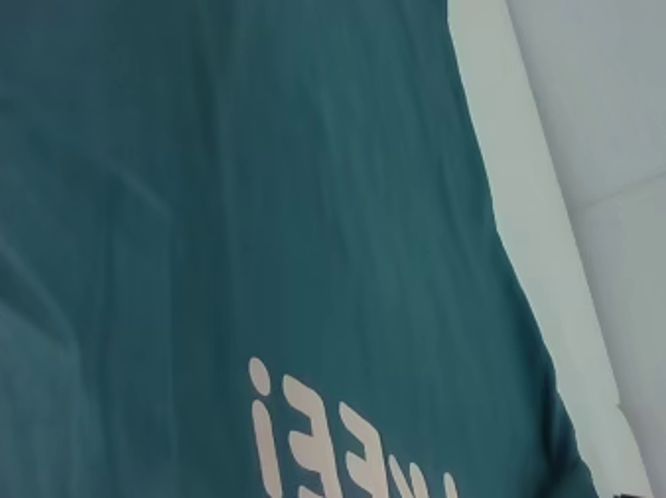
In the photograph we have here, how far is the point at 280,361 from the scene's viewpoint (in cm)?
41.2

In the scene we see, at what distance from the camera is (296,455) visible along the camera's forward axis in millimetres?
397

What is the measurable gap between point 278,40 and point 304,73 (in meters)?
0.021

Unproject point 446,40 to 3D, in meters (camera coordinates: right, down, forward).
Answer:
(0.078, -0.144, 0.823)

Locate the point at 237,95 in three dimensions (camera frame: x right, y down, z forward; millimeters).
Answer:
(-37, -59, 468)

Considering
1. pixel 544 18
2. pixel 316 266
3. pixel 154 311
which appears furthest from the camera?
pixel 544 18

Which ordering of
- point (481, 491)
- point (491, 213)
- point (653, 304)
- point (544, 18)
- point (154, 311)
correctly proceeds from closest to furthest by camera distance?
1. point (154, 311)
2. point (481, 491)
3. point (491, 213)
4. point (653, 304)
5. point (544, 18)

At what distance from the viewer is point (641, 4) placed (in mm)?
1072

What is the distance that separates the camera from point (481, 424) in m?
0.581

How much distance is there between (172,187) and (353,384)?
118mm

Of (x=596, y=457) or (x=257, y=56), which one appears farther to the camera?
(x=596, y=457)

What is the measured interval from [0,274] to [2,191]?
0.119 feet

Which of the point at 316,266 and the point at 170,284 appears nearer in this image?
the point at 170,284

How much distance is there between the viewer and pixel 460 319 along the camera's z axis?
617mm

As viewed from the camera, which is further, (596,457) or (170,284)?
(596,457)

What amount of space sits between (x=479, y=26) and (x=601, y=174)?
0.563 feet

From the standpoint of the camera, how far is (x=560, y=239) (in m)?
0.956

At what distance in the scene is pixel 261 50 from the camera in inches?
19.99

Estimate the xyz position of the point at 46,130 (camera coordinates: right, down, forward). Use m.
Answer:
(-0.078, -0.032, 0.335)

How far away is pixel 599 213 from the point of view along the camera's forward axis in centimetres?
101.6

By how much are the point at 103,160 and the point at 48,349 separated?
0.333ft

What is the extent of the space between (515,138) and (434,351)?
0.413 meters

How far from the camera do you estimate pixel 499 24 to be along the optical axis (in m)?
1.069
